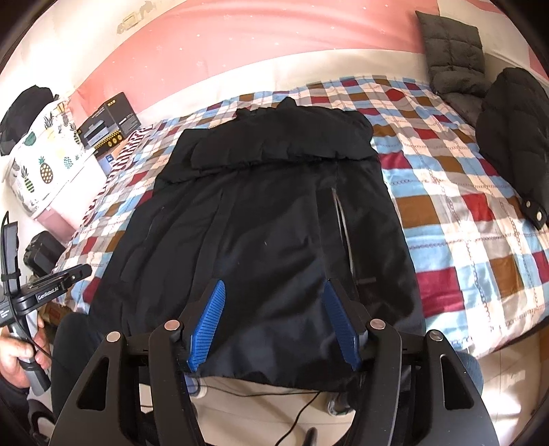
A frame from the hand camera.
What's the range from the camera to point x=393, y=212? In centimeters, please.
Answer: 27.1
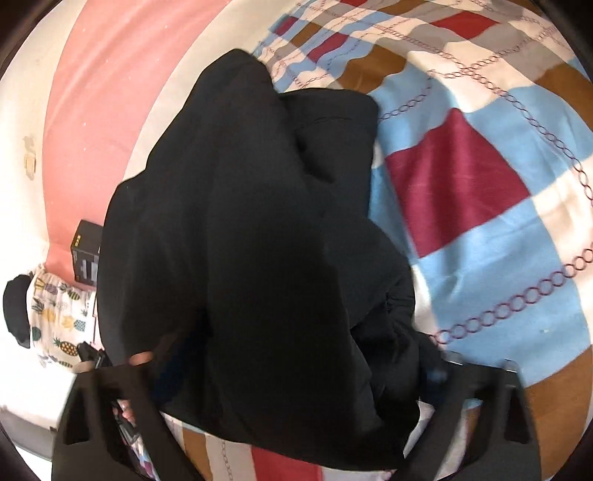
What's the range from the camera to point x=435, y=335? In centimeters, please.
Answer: 8.3
